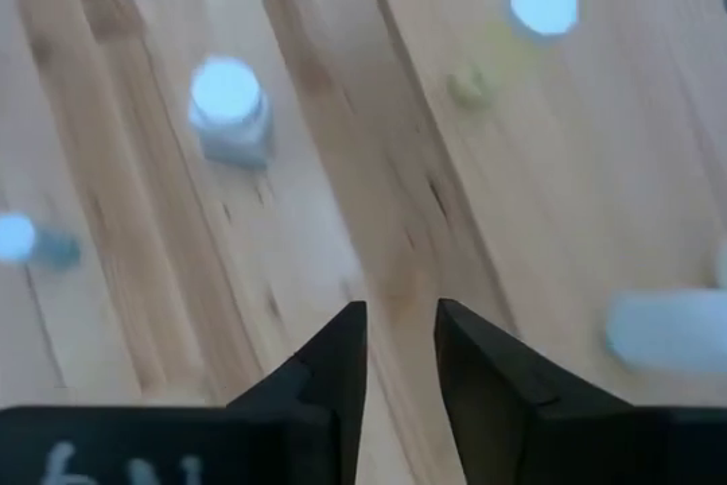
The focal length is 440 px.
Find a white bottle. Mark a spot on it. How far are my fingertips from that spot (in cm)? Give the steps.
Where the fingertips would meet: pixel (403, 320), depth ≈ 10.9 cm
White bottle: pixel (695, 330), depth ≈ 16.3 cm
Forward = object depth - fingertip depth = 16.3 - 10.9 = 5.4 cm
Right of the fingertips ≈ 11.5 cm
Down from the fingertips ≈ 1.3 cm
Total distance = sqrt(forward^2 + right^2 + down^2) = sqrt(5.4^2 + 11.5^2 + 1.3^2) = 12.8 cm
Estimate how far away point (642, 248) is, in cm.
21.4
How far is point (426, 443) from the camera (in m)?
0.327
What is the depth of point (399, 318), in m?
0.337
